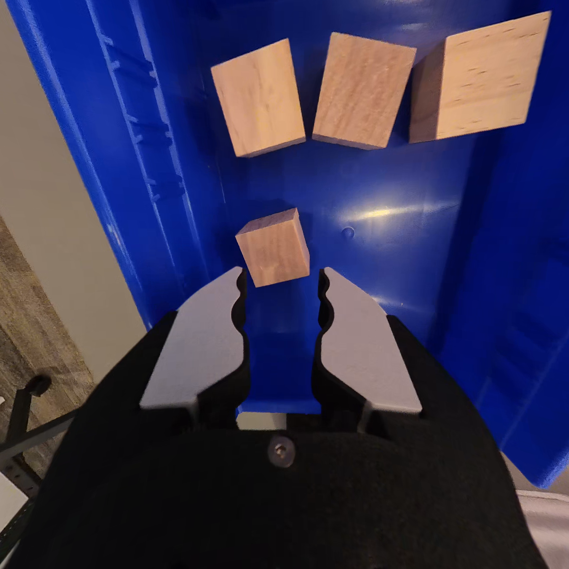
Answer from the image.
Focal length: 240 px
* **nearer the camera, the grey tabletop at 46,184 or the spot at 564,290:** The spot at 564,290.
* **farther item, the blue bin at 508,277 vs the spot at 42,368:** The spot at 42,368.
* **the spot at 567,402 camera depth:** 12 centimetres.
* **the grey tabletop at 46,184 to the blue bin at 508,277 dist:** 34 centimetres.
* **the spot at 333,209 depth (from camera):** 18 centimetres.
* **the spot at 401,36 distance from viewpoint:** 13 centimetres.
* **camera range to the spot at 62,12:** 7 centimetres.
